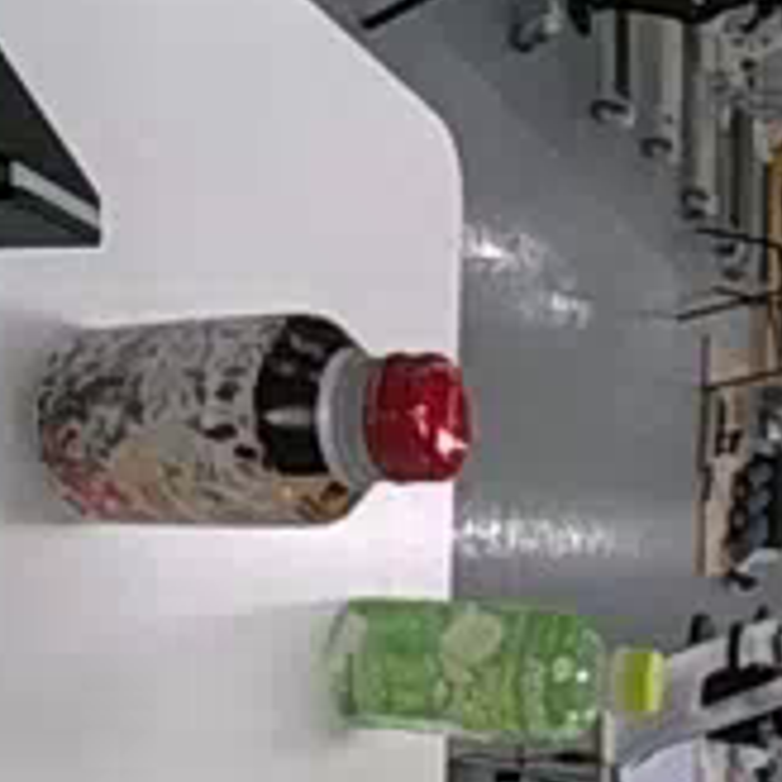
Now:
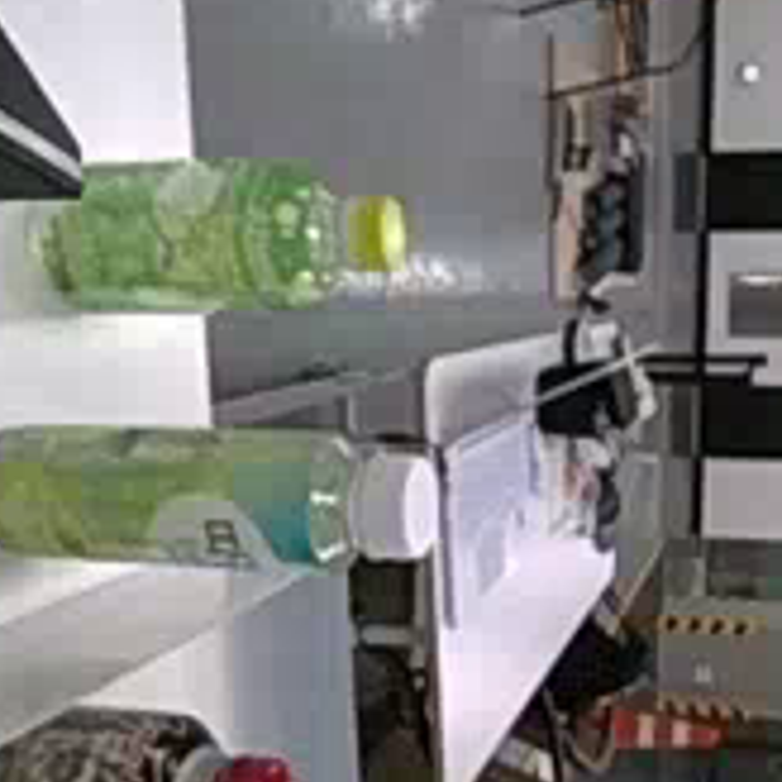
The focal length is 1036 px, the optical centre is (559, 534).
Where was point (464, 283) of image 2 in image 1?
[616, 558]
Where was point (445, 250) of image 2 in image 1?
[600, 527]
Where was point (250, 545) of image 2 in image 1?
out of view
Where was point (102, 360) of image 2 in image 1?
[366, 765]
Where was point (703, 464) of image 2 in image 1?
out of view
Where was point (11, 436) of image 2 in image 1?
out of view
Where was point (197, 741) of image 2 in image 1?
out of view
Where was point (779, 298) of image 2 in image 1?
out of view
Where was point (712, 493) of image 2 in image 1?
out of view
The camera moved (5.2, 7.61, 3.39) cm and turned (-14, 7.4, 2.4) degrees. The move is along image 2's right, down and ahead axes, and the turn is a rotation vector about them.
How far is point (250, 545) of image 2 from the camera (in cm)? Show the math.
In image 1: out of view, so can't triangulate
Estimated depth ≈ 38.5 cm
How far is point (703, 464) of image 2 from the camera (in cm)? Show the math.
In image 1: out of view, so can't triangulate
Estimated depth ≈ 938.7 cm
